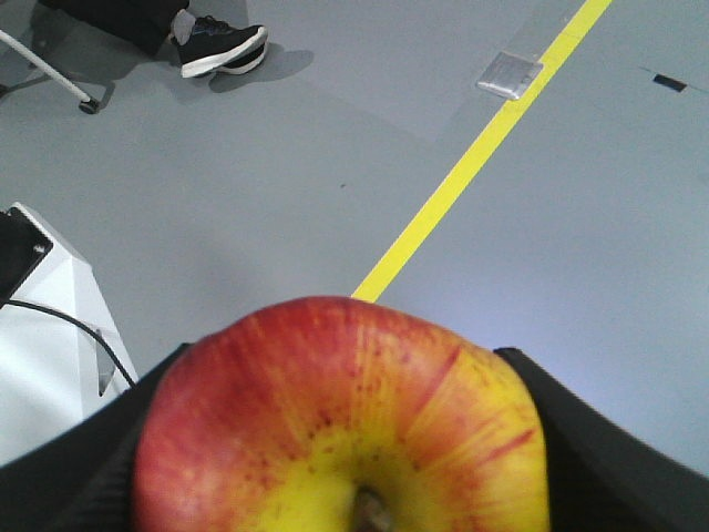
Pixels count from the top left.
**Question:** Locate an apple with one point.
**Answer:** (342, 431)

